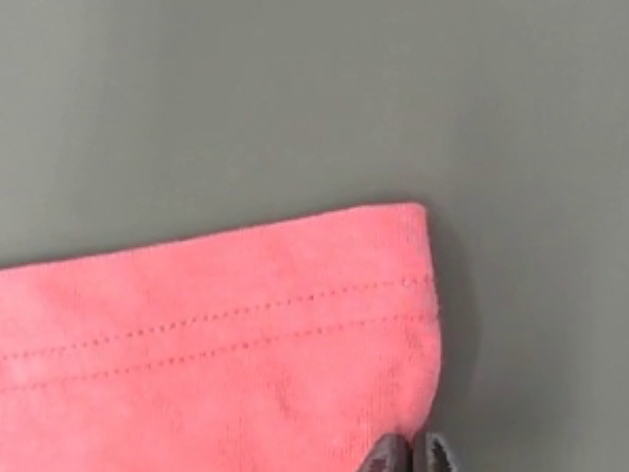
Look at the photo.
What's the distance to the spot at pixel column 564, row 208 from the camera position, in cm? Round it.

14

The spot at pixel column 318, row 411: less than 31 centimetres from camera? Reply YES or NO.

YES.

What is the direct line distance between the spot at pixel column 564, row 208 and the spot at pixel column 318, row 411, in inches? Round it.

2

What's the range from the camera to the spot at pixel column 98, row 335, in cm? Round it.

16

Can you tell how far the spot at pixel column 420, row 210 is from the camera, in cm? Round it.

15

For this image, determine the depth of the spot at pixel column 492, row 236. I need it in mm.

146

